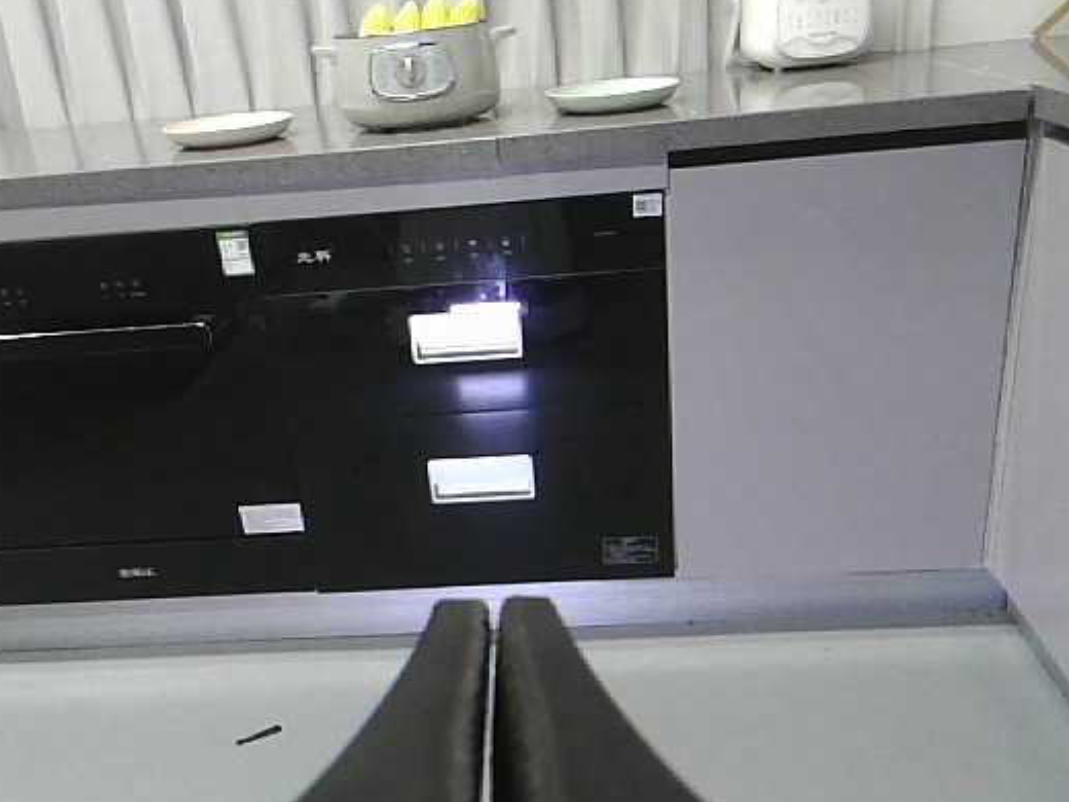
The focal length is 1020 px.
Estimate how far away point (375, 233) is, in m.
1.43
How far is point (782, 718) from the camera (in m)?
1.45
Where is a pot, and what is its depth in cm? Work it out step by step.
Location: (420, 79)
Edge pixels: (335, 87), (499, 69)
Size in the image = √((499 - 335)² + (87 - 69)²) = 165 px
Physical size ≈ 23.8 cm
Distance = focal length · physical size / size in the image = 1020 · 23.8 / 165 = 147.1 cm
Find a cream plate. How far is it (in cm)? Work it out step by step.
Location: (251, 126)
Edge pixels: (168, 137), (288, 122)
Size in the image = √((288 - 168)² + (137 - 122)²) = 121 px
Physical size ≈ 17.4 cm
Distance = focal length · physical size / size in the image = 1020 · 17.4 / 121 = 146.7 cm
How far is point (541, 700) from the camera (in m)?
0.09
